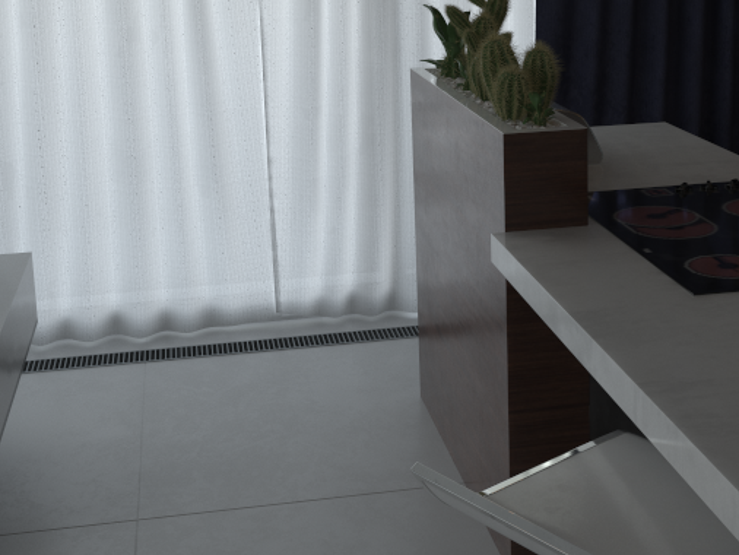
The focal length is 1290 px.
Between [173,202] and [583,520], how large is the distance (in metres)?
2.77

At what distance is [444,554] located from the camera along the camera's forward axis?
2947 mm

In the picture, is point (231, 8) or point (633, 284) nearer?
point (633, 284)

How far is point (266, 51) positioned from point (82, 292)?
1.00 m

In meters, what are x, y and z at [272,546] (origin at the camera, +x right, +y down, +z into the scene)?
(-0.22, 0.60, 3.01)

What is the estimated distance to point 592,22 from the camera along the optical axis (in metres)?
4.25

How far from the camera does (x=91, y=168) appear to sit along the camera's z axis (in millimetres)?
4206

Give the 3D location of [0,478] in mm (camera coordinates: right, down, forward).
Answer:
(-943, 507, 3420)

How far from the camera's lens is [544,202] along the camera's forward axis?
2.62 m

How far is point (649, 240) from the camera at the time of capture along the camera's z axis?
8.23 feet

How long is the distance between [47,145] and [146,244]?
457 millimetres

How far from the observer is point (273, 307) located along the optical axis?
4440mm

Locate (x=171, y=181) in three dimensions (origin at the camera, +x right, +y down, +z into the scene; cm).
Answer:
(-65, -32, 426)

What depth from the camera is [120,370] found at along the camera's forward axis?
4.13 meters

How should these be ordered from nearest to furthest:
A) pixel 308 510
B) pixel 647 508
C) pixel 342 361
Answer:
pixel 647 508 < pixel 308 510 < pixel 342 361

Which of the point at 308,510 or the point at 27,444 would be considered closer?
the point at 308,510

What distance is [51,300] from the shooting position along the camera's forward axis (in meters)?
4.31

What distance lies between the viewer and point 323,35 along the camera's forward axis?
13.9 feet

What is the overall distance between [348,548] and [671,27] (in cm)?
229

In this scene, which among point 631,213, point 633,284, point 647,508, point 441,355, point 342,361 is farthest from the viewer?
point 342,361

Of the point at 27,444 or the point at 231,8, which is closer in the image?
the point at 27,444

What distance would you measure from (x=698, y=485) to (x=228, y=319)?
9.65ft

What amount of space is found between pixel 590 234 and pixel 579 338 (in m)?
0.55
